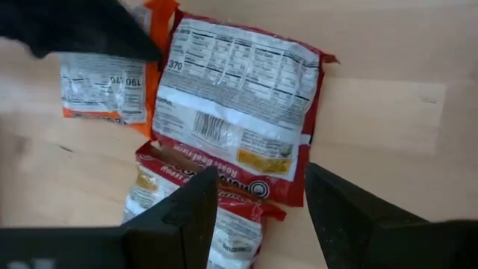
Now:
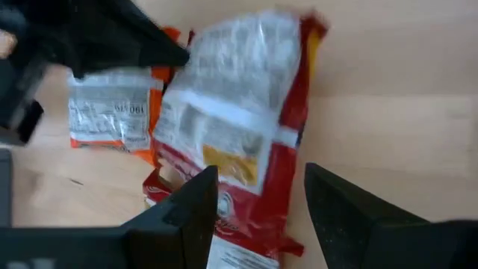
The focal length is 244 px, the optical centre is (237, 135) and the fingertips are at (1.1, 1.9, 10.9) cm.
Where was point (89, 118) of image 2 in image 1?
[83, 88]
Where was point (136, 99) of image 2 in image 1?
[132, 71]
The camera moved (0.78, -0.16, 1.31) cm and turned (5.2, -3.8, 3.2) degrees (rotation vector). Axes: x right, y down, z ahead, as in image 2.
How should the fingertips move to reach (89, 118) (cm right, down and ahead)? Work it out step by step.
In image 1: (83, 88)
Lens distortion: small
Corrected for the turn = (83, 88) rotated by (-5.2, 3.8, -3.2) degrees = (105, 120)
Parallax in x = 105 - 89 = 16 px
Pixels from centre = 105 - 237 = -132 px
Depth = (focal length · move right - pixels from centre · move ahead) / parallax = (244 · 0.78 - (-132) · 1.31) / 16 = (190.32 - (-172.92)) / 16 = 363.24 / 16 = 22.7 cm
Right of the camera ≈ -14.0 cm
Down from the camera ≈ -1.6 cm
Offset = (right, down, depth) - fingertips = (-14.0, -1.6, 22.7) - (1.1, 1.9, 10.9) = (-15.1, -3.5, 11.8) cm
Between the fingers? no
